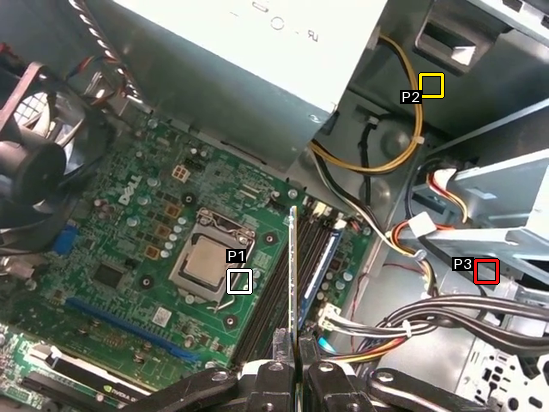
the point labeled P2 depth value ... 25.3 centimetres
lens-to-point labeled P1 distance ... 28.2 centimetres
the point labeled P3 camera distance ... 26.2 centimetres
